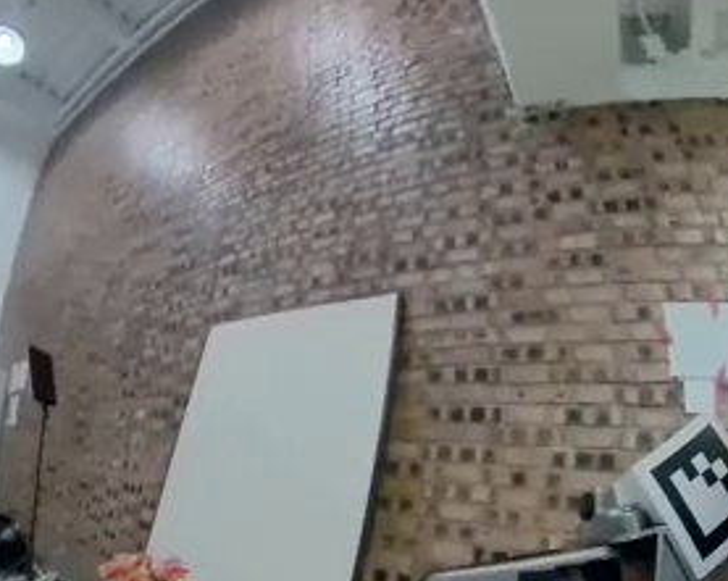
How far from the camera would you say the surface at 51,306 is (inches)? 113.5 inches
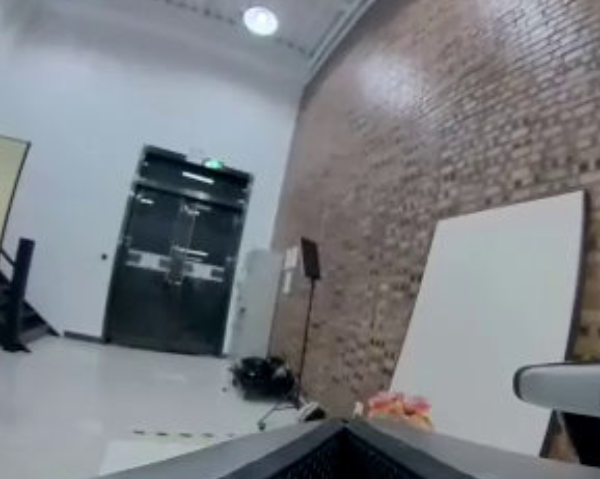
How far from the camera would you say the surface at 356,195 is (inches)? 119.0 inches
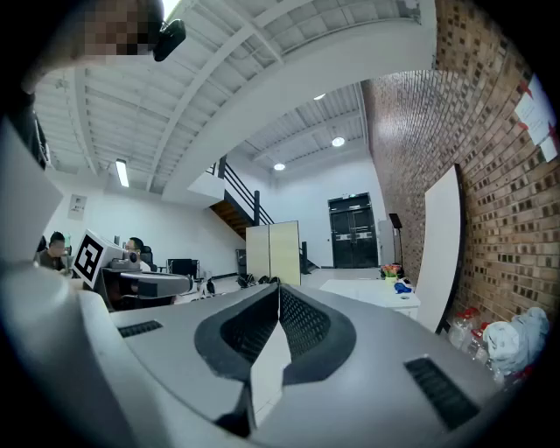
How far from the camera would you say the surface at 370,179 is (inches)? 202.0 inches
